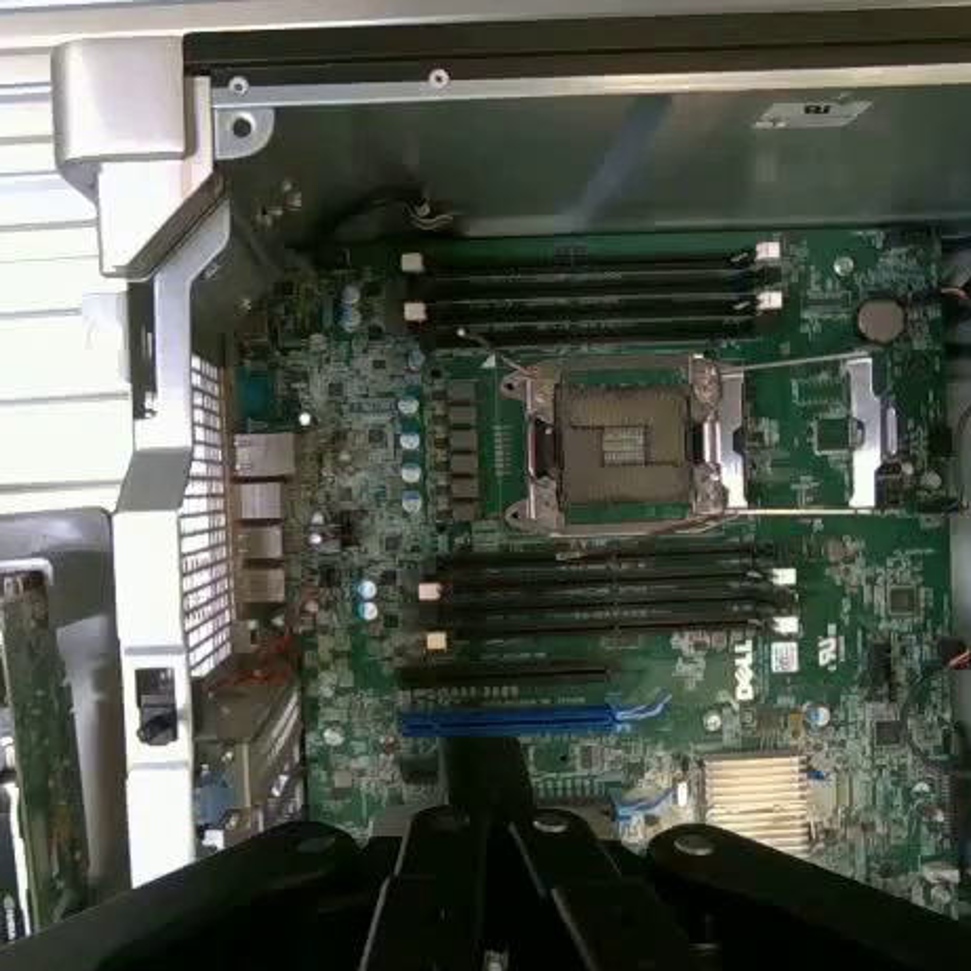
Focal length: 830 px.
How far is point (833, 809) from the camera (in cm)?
35.9
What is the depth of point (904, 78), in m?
0.215
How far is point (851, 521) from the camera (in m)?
0.355
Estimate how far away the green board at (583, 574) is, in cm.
35.9
